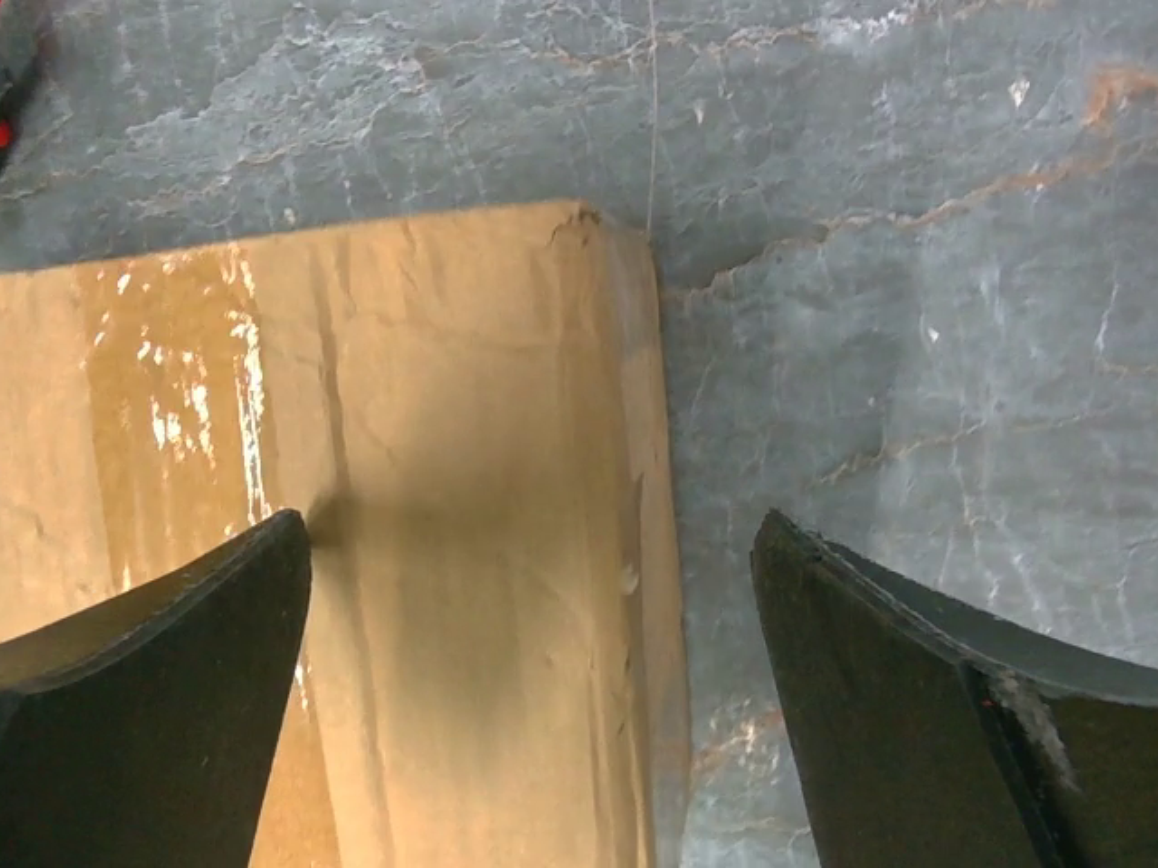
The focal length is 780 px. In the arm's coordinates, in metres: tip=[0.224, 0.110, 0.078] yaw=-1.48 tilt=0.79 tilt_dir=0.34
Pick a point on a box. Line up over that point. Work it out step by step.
Box: at (388, 375)
Going straight down, the gripper lands at: (532, 524)
Offset right in the picture: about -0.025 m
Offset up in the picture: about 0.028 m
Picture right, in the arm's axes = (cos(yaw), sin(yaw)) = (cos(-1.48), sin(-1.48)) = (0.091, -0.996)
Picture up, in the arm's axes = (-sin(yaw), cos(yaw)) = (0.996, 0.091)
Move = offset right * picture right + offset up * picture up = -0.025 * (0.091, -0.996) + 0.028 * (0.996, 0.091) = (0.026, 0.027) m
Goal = tip + move = (0.224, 0.110) + (0.026, 0.027) = (0.250, 0.137) m
Length of the move = sqrt(0.026^2 + 0.027^2) = 0.037 m
Lined up before moving (within 0.02 m)? 0.037 >= 0.02, so no
